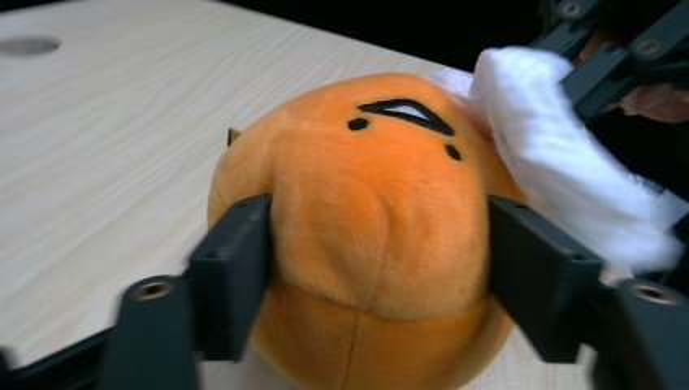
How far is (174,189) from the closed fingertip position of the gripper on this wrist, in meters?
0.151

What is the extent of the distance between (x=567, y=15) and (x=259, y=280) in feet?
0.440

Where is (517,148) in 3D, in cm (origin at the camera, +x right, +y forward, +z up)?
(5.1, 10.3, 1.4)

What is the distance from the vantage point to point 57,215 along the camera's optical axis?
187 mm

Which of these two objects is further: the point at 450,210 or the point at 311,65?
the point at 311,65

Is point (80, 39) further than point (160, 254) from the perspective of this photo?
Yes

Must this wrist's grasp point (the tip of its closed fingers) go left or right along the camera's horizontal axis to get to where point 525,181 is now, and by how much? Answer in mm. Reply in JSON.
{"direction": "right", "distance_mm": 36}

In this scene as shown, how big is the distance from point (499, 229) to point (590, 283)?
2.3 centimetres

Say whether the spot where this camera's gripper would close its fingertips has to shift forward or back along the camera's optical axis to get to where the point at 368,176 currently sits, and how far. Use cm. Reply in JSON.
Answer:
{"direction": "back", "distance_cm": 3.0}

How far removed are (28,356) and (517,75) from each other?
204mm

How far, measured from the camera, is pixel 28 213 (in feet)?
0.608

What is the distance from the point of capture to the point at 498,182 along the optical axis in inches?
3.85

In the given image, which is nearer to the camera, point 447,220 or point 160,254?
point 447,220

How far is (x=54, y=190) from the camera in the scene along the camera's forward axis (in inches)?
7.83

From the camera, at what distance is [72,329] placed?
0.146 m

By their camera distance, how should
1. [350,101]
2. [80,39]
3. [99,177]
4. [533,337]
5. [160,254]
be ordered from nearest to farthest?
[533,337] → [350,101] → [160,254] → [99,177] → [80,39]

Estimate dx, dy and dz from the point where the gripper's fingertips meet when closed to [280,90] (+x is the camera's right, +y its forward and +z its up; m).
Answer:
(-0.069, 0.214, 0.105)

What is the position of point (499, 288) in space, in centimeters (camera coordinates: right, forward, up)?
(3.8, 8.5, -2.3)

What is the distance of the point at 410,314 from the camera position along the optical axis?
0.079 m

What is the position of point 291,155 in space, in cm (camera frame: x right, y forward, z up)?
(-1.4, 9.2, 1.0)

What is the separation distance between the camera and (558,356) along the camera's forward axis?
7.1cm

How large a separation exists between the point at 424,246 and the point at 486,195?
26 millimetres

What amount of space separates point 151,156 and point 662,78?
262 millimetres

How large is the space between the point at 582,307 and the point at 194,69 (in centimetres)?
35.5

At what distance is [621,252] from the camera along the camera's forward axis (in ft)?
0.300

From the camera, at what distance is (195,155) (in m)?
0.240

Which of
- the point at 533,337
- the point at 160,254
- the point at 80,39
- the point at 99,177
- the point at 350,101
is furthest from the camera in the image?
the point at 80,39
